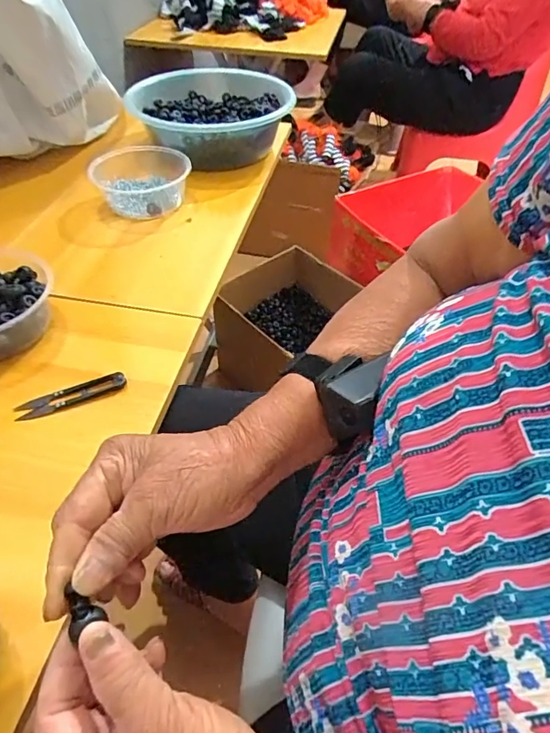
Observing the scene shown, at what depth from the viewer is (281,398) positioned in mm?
288

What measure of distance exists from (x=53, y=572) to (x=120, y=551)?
3.2 cm

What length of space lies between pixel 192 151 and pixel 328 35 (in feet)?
3.342

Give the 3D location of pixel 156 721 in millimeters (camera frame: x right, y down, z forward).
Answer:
(-49, 147, 191)

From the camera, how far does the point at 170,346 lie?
0.501m

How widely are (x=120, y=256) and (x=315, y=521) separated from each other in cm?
46.1

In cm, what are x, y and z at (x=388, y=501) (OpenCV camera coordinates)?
(5.6, 6.6, 22.6)

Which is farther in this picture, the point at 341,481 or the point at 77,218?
the point at 77,218

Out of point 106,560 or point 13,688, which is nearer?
point 106,560

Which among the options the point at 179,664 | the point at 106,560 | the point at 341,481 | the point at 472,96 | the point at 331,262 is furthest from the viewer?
the point at 472,96

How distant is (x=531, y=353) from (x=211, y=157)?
0.748 m

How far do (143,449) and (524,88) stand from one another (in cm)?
166.8

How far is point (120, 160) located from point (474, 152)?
130.3cm

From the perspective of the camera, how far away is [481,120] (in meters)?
1.443

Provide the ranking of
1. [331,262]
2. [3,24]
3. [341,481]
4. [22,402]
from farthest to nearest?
[331,262]
[3,24]
[22,402]
[341,481]

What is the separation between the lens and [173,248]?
0.641 m

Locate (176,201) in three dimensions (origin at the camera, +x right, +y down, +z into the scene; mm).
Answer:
(-152, -256, 717)

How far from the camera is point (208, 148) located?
0.763 meters

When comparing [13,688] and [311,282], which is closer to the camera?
[13,688]

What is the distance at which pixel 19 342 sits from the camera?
0.472 metres

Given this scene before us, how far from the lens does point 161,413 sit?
44.8cm

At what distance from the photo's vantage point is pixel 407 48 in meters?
1.401

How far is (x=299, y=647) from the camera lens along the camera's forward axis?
11.14 inches
